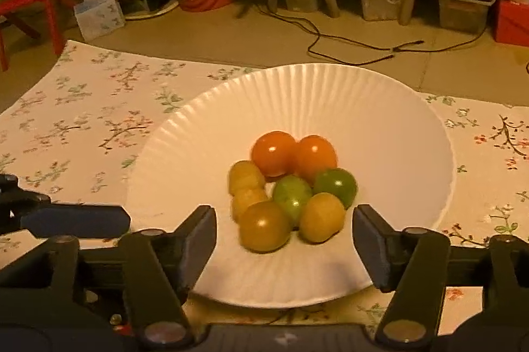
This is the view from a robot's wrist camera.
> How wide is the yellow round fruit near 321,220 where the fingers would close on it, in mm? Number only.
24
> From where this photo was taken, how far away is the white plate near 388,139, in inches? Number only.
10.8
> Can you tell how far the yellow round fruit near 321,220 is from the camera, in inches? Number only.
8.6
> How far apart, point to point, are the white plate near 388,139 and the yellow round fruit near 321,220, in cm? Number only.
8.6
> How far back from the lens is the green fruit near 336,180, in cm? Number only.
24.2
